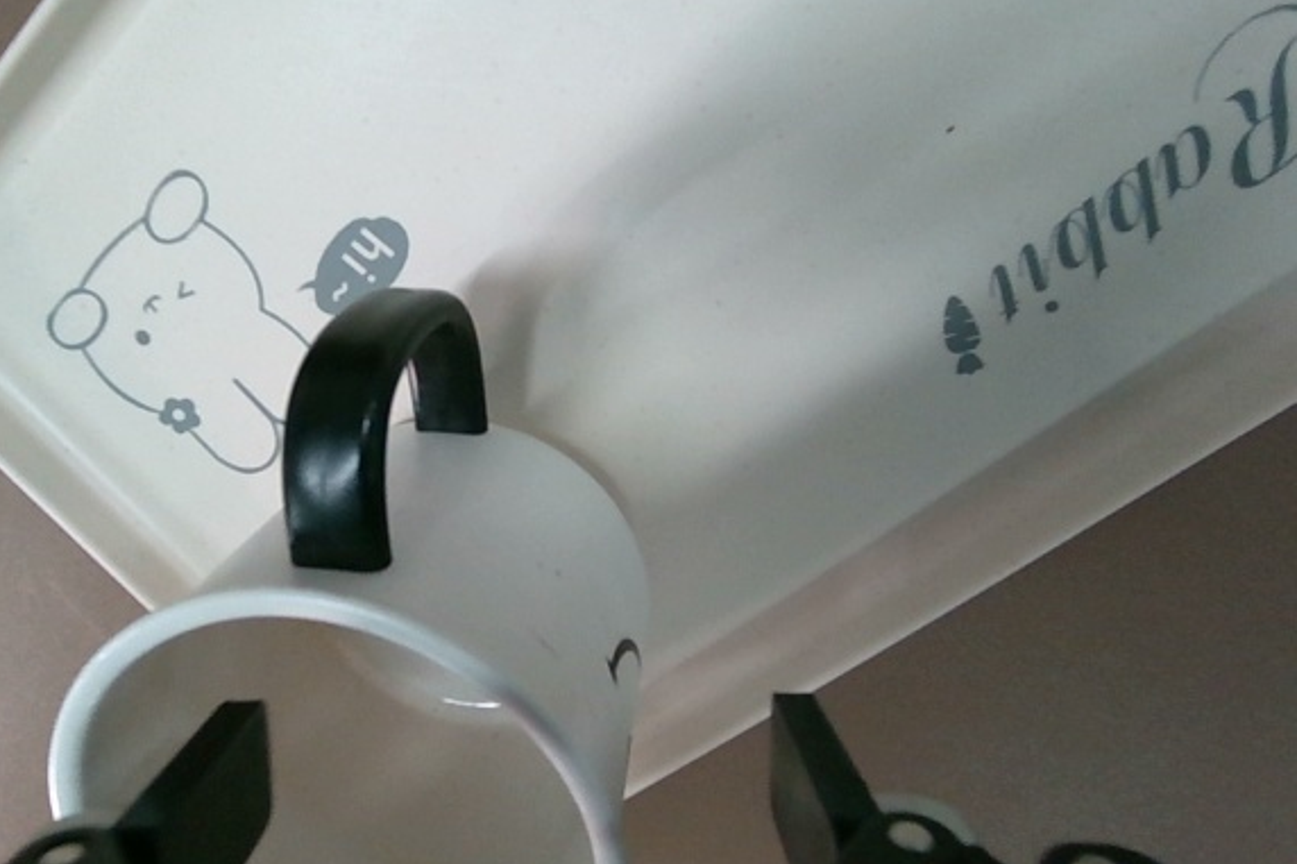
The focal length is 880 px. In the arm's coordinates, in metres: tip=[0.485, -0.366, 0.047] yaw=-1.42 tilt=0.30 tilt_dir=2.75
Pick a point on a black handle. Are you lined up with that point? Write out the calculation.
Black handle: pixel (377, 429)
Spot straight below the gripper: (569, 570)
Error right in the image ≈ -0.017 m
Error up in the image ≈ 0.063 m
Image right, in the arm's axes = (cos(yaw), sin(yaw)) = (cos(-1.42), sin(-1.42)) = (0.150, -0.989)
Image up, in the arm's axes = (-sin(yaw), cos(yaw)) = (0.989, 0.150)
Move = error right · image right + error up · image up = -0.017 · (0.150, -0.989) + 0.063 · (0.989, 0.150) = (0.060, 0.026) m
Target = tip + move = (0.485, -0.366) + (0.060, 0.026) = (0.545, -0.340) m
Distance to move = √(0.060² + 0.026²) = 0.065 m
Lined up (within 0.02 m)? 0.065 ≥ 0.02, so no
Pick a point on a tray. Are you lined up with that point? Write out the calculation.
Tray: pixel (756, 107)
Spot straight below the gripper: (569, 570)
Error right in the image ≈ 0.040 m
Error up in the image ≈ 0.106 m
Image right, in the arm's axes = (cos(yaw), sin(yaw)) = (cos(-1.42), sin(-1.42)) = (0.150, -0.989)
Image up, in the arm's axes = (-sin(yaw), cos(yaw)) = (0.989, 0.150)
Move = error right · image right + error up · image up = 0.040 · (0.150, -0.989) + 0.106 · (0.989, 0.150) = (0.111, -0.024) m
Target = tip + move = (0.485, -0.366) + (0.111, -0.024) = (0.596, -0.390) m
Distance to move = √(0.111² + (-0.024)²) = 0.114 m
Lined up (within 0.02 m)? 0.114 ≥ 0.02, so no
